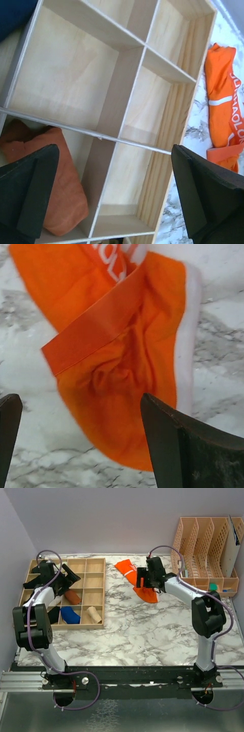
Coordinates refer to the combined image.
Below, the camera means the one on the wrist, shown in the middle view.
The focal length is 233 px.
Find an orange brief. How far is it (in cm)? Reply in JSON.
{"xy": [117, 361], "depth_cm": 18.5}
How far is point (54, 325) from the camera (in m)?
0.217
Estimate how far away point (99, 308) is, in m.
0.168
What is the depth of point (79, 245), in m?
0.198
